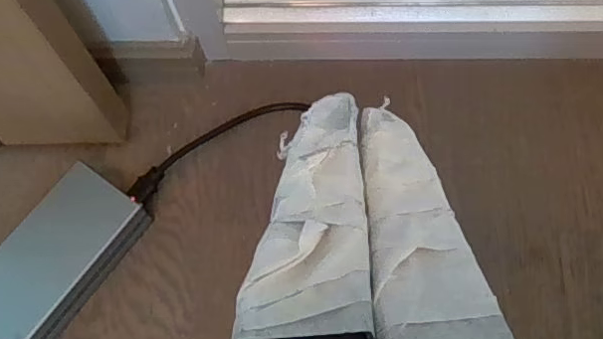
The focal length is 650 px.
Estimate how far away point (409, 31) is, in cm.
77.7
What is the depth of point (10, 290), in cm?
66.9
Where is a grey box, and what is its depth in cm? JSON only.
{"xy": [13, 308], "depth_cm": 65.9}
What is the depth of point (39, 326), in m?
0.649
